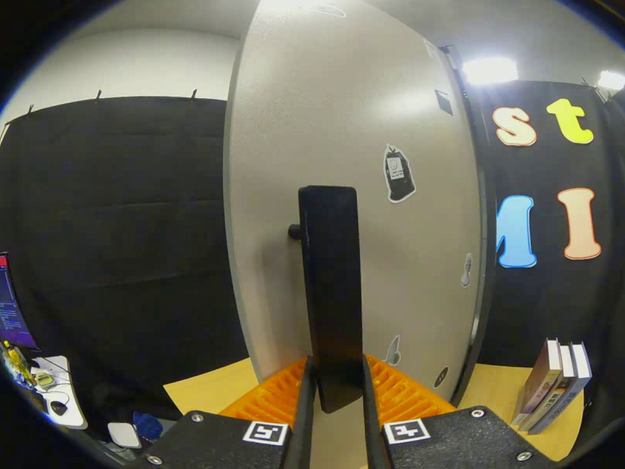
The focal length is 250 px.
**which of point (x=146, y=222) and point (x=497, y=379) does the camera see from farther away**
point (x=146, y=222)

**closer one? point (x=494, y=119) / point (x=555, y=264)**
point (x=555, y=264)

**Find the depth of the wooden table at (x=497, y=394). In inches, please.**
16.3

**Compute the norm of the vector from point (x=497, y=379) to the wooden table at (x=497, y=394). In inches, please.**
3.3

